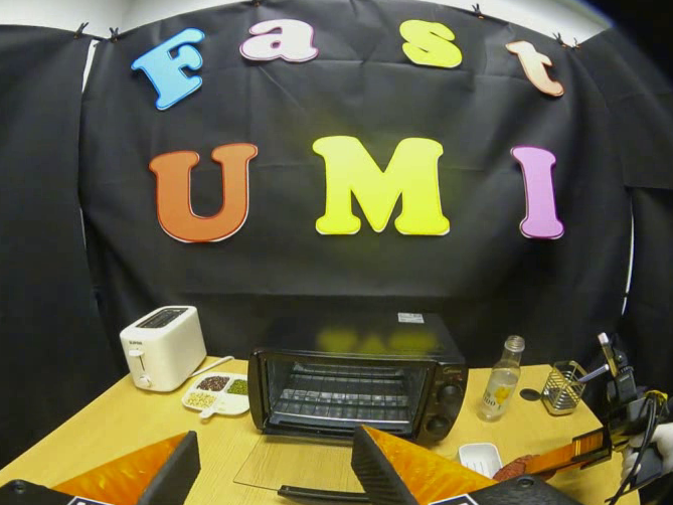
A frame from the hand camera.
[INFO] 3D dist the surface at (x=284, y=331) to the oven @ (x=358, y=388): 19.4 cm
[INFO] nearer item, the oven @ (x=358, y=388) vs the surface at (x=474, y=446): the surface at (x=474, y=446)
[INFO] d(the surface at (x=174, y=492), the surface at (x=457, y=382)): 40.8 cm
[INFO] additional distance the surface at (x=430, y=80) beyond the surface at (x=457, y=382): 37.0 cm
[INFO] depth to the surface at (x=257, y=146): 78.9 cm
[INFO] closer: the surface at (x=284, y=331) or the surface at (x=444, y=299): the surface at (x=284, y=331)
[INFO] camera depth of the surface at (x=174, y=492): 7.6 cm
